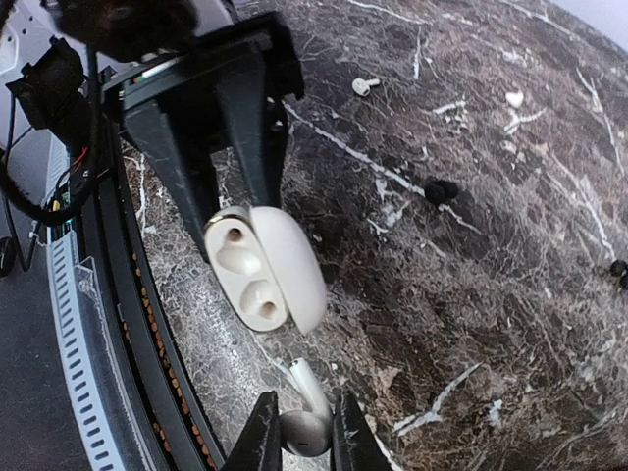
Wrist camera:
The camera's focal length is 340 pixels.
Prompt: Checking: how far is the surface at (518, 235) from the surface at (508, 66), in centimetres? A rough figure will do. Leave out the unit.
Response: 23

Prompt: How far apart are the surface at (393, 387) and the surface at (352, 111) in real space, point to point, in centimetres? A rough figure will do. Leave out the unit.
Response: 25

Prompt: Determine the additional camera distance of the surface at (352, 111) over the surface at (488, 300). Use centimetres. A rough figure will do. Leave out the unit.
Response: 10

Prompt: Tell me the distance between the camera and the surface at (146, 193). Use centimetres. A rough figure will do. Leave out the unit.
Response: 31

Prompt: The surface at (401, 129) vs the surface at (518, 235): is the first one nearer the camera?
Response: No

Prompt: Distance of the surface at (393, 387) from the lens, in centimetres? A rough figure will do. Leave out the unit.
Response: 20

